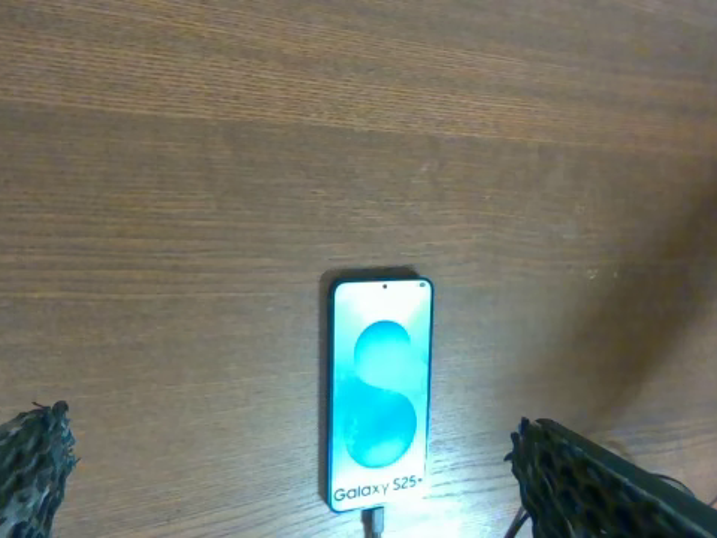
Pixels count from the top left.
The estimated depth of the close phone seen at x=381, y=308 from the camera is 12.6 inches.
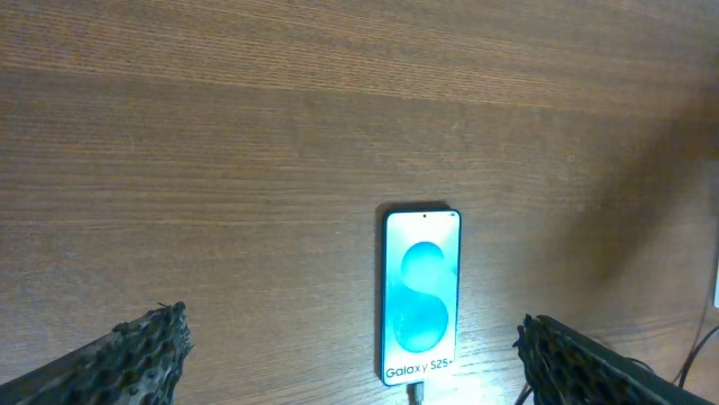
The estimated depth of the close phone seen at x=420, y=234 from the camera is 12.6 inches.
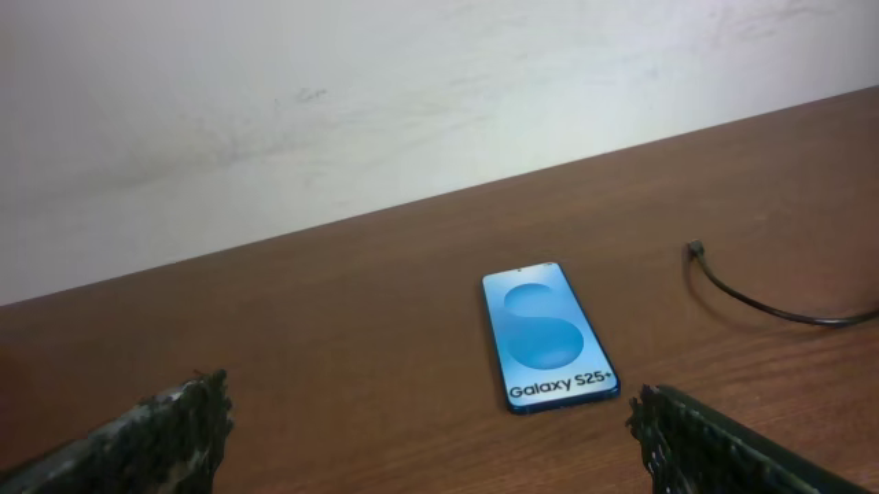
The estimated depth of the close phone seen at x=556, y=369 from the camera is 12.3 inches.
